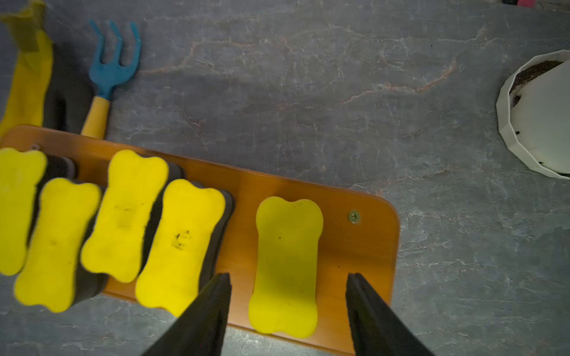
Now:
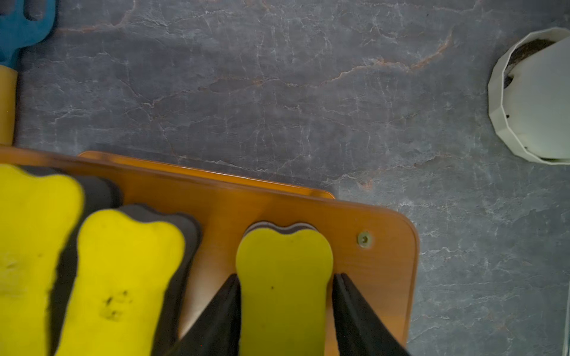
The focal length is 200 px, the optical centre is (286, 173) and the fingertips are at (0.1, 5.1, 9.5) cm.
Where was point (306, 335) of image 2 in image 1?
[303, 275]
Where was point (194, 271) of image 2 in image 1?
[228, 232]
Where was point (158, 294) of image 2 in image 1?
[207, 234]
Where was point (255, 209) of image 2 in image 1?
[271, 189]
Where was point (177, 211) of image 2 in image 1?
[220, 188]
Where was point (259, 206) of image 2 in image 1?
[273, 187]
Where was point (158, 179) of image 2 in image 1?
[209, 166]
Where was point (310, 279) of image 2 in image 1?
[307, 234]
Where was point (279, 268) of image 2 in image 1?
[285, 223]
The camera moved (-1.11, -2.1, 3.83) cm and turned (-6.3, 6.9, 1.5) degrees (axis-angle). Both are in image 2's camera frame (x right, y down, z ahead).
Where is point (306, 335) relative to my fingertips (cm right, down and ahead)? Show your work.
Match in image 1: (303, 275)
Lens distortion: small
With the camera's turn undone = (303, 275) rotated by (6.3, -6.9, -1.5) degrees = (281, 248)
Shift in y = 248 - 335 = -87 px
Pixels from centre = 248 - 173 = 75 px
Depth = (focal length * move down - pixels from centre * move ahead) / shift = (200 * (-2.1) - 75 * 3.83) / (-87) = (-420 - 287.25) / (-87) = -707.25 / (-87) = 8.1 cm
Right of the camera ~ 0.8 cm
Down from the camera ~ 6.2 cm
From the fingertips = (right, down, depth) - fingertips = (0.8, 6.2, 8.1) - (0.1, 5.1, 9.5) = (0.7, 1.1, -1.4) cm
Would closing now pinch that exact spot? yes
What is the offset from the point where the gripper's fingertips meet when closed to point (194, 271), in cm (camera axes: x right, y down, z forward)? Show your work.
Match in image 1: (228, 232)
Lens distortion: small
With the camera's turn undone = (228, 232) rotated by (6.3, -6.9, -1.5) degrees = (204, 213)
Shift in y = 213 - 271 = -58 px
Pixels from centre = 213 - 173 = 40 px
Depth = (focal length * move down - pixels from centre * move ahead) / shift = (200 * (-2.1) - 40 * 3.83) / (-58) = (-420 - 153.2) / (-58) = -573.2 / (-58) = 9.9 cm
Right of the camera ~ -4.5 cm
Down from the camera ~ 4.6 cm
From the fingertips = (right, down, depth) - fingertips = (-4.5, 4.6, 9.9) - (0.1, 5.1, 9.5) = (-4.6, -0.5, 0.4) cm
Would closing now pinch that exact spot? maybe
